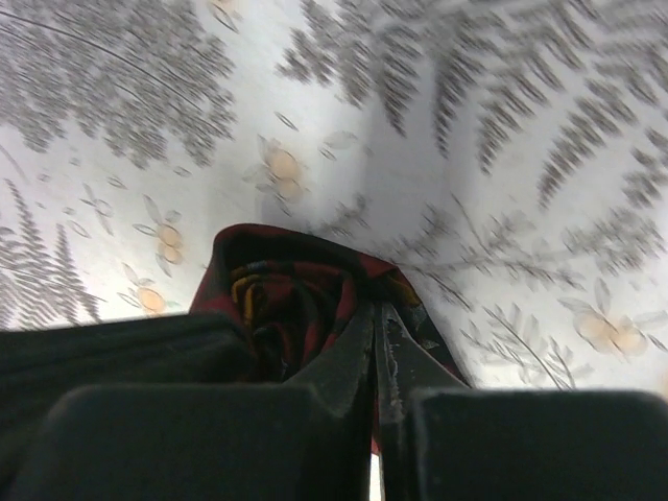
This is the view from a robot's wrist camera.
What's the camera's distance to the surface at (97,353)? Approximately 94 millimetres.
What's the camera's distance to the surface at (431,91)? Approximately 117 millimetres.
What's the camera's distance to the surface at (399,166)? Approximately 129 millimetres.
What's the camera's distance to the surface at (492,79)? Approximately 109 millimetres.
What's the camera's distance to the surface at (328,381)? Approximately 81 millimetres.
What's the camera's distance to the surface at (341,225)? Approximately 145 millimetres.
